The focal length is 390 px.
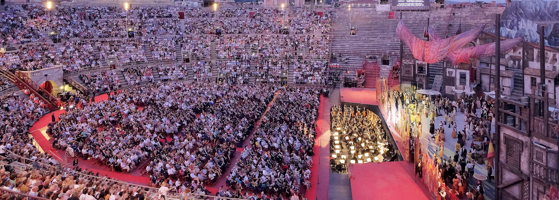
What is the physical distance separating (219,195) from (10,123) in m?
13.4

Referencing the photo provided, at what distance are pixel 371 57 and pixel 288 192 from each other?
28.6 metres

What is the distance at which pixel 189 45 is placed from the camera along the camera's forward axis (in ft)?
140

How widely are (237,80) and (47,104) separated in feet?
53.9

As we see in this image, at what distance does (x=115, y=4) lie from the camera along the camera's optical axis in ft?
160

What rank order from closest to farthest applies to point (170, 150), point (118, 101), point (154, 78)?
point (170, 150)
point (118, 101)
point (154, 78)

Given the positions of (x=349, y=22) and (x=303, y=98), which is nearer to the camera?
(x=303, y=98)

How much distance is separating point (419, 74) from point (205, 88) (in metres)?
17.4

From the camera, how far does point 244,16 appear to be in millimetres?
51250

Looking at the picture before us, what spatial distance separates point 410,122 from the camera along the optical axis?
1945 cm

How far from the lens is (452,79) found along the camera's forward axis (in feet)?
96.3

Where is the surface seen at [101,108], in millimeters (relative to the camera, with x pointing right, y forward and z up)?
(-11066, 23891, -506)

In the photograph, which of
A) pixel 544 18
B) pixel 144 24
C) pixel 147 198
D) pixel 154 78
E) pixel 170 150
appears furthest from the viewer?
pixel 144 24

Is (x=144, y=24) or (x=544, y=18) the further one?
(x=144, y=24)

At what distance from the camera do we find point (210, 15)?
5144 cm

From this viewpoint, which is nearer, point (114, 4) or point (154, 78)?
point (154, 78)

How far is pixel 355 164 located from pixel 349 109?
11.2 m

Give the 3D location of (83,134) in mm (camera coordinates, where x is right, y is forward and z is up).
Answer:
(-9851, 19312, -1709)

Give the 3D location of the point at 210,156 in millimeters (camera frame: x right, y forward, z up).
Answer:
(-3024, 16906, -2480)

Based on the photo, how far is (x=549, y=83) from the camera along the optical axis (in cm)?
2261

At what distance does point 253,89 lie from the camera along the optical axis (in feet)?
100

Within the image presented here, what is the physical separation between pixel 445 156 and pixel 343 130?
6732 millimetres

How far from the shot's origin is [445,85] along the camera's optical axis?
97.8 ft
